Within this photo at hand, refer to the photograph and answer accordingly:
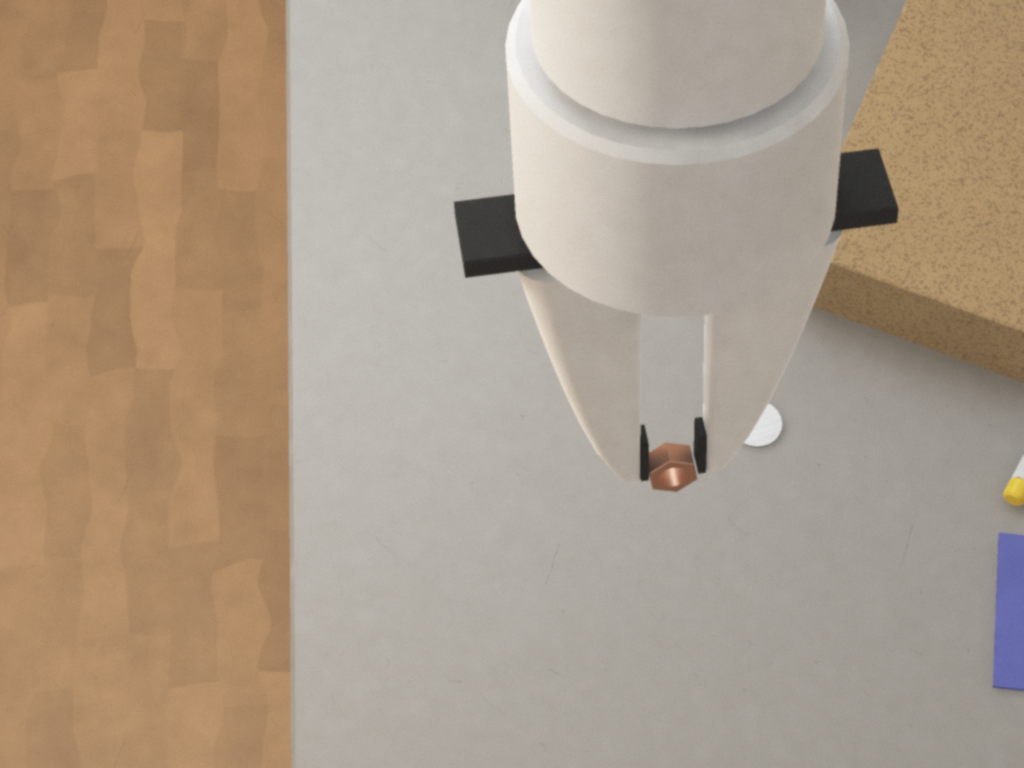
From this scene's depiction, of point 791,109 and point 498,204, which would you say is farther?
point 498,204

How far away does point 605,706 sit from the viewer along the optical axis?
0.97 meters

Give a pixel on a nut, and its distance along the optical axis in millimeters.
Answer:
[671,467], 652 millimeters

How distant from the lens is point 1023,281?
1.01 meters

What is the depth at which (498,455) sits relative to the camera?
102.2 cm

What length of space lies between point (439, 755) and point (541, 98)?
19.11 inches

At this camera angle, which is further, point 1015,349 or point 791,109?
point 1015,349

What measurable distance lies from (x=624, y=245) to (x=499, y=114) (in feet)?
1.90

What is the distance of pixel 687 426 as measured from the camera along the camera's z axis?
1.03 m

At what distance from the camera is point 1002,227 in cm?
102.2

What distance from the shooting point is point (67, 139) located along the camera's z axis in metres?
1.98

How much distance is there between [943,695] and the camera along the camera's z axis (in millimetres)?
967

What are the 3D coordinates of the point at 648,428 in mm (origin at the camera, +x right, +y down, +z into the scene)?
(59, 19, 1027)

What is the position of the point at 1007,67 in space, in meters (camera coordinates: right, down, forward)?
(0.223, -0.142, 1.061)

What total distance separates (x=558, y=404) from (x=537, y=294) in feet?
1.50

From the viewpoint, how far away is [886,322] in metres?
1.04

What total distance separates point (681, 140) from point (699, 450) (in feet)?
0.50

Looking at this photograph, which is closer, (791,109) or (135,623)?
(791,109)
